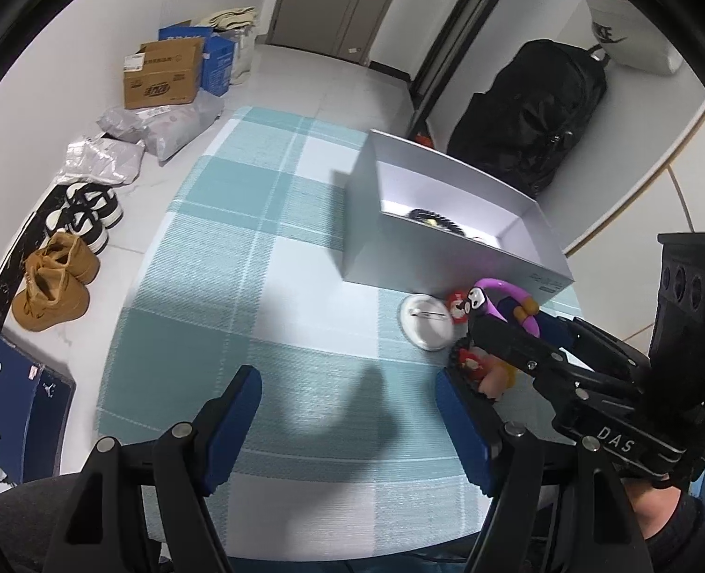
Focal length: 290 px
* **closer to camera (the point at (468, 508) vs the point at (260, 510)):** The point at (260, 510)
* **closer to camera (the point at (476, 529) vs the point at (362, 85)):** The point at (476, 529)
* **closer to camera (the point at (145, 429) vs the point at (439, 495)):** The point at (145, 429)
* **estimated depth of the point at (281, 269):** 0.175 m
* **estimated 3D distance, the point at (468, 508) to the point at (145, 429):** 0.187 m
